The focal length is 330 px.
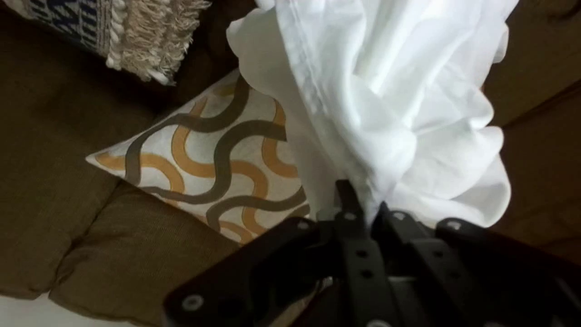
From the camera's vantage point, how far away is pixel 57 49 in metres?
0.627

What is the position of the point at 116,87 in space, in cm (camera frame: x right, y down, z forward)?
(-35.7, -15.7, 67.7)

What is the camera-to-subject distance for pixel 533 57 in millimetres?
491

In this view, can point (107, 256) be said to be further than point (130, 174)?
Yes

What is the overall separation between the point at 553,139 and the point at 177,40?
671mm

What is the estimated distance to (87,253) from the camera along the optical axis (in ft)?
2.110

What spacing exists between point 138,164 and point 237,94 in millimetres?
170

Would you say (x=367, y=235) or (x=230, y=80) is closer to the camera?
(x=367, y=235)

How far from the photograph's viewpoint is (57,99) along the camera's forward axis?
0.614 m

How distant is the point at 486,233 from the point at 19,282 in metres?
0.797

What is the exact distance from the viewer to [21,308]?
0.682 m

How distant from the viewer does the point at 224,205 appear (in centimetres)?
50.7

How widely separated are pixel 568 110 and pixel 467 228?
0.605 m

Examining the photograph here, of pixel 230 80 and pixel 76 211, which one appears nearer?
pixel 230 80

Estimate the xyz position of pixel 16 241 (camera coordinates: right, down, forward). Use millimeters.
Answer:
(-488, 135, 589)

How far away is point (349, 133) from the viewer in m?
0.141

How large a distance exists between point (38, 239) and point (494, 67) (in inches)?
32.41

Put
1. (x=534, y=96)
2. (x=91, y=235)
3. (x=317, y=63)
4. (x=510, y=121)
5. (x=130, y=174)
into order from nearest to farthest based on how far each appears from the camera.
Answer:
1. (x=317, y=63)
2. (x=130, y=174)
3. (x=534, y=96)
4. (x=510, y=121)
5. (x=91, y=235)

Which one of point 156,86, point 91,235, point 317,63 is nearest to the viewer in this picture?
point 317,63

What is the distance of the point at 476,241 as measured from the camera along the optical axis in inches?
4.33

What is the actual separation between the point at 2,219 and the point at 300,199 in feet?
1.664

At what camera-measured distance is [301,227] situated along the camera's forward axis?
0.383ft

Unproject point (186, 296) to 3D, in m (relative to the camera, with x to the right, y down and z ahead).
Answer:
(-0.027, 0.034, 0.086)
